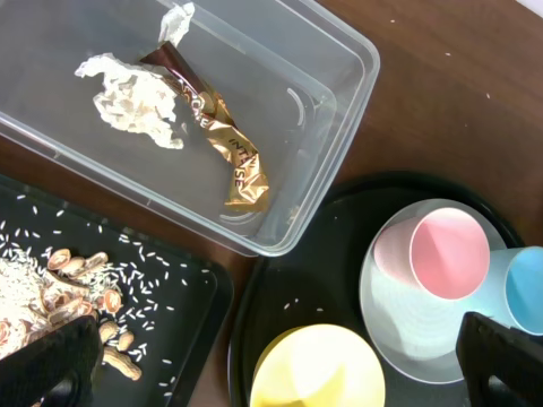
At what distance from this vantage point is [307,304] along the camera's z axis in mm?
357

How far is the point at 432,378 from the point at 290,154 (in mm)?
267

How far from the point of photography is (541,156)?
45.4 cm

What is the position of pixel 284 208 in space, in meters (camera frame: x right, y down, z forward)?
(0.012, 0.005, 0.339)

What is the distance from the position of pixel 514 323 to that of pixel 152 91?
36.4 cm

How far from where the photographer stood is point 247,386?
331 mm

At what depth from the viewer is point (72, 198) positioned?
0.320 meters

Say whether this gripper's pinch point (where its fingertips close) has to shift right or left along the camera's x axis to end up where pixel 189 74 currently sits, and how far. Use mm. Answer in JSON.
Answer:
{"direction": "left", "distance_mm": 63}

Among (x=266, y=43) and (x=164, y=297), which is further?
(x=266, y=43)

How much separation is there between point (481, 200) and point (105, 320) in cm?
39.4

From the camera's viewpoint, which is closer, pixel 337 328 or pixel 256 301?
pixel 337 328

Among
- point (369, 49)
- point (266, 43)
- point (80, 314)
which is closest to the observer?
point (369, 49)

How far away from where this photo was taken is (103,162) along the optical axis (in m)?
0.327

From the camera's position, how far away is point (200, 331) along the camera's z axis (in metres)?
0.332

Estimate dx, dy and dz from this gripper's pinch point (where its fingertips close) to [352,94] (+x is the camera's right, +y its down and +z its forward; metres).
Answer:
(0.064, -0.123, 0.201)

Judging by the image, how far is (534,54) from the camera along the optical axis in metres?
0.469

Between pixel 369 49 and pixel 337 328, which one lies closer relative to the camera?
pixel 369 49

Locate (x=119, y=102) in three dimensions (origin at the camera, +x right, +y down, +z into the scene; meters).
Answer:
(-0.124, -0.083, 0.302)

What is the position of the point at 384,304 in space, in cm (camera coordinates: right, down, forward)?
(11.6, 10.4, 37.3)

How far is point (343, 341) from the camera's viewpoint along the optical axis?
32.8 cm

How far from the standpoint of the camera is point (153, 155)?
337mm

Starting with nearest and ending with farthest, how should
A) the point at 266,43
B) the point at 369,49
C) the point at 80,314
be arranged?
the point at 369,49, the point at 80,314, the point at 266,43

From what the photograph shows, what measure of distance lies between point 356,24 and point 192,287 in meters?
0.332

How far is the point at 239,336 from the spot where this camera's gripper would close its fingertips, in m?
0.251

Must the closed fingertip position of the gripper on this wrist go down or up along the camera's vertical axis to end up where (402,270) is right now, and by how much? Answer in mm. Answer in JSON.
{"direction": "down", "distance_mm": 24}

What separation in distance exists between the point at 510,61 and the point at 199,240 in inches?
17.59

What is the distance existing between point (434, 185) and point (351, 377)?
0.704 feet
